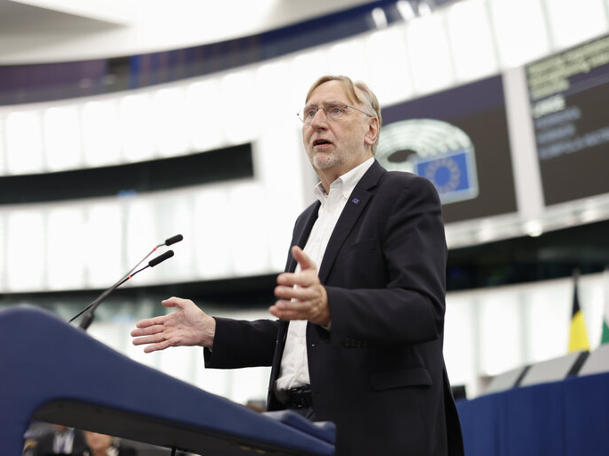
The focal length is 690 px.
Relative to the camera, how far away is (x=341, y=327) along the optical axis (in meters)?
1.34

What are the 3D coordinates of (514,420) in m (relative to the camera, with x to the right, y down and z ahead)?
(1.34, 1.23, 4.36)

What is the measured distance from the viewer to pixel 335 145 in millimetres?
1998

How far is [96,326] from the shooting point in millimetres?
15021

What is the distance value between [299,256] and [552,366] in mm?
4308

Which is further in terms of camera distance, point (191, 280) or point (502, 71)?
point (191, 280)

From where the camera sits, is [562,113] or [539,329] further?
[539,329]

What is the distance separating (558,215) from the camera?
9621 millimetres

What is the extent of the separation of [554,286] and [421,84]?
13.6 ft

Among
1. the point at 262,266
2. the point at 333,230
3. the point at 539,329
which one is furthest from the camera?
the point at 262,266

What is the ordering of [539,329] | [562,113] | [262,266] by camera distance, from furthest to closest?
[262,266]
[539,329]
[562,113]

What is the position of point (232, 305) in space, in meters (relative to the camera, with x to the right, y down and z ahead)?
(-1.58, 1.71, 15.15)

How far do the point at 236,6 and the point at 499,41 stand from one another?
7.56 meters

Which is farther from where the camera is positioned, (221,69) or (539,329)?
(221,69)

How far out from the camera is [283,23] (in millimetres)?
15646

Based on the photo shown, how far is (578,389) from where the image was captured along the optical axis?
145 inches

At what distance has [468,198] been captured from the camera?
34.4ft

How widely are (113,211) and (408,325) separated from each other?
1507 cm

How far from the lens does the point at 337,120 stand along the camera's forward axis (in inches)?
79.4

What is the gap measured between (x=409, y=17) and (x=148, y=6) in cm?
747

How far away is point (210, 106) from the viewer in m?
15.4

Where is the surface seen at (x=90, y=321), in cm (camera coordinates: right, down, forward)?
(-72, 31, 233)

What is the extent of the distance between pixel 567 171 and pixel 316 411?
8.62 metres
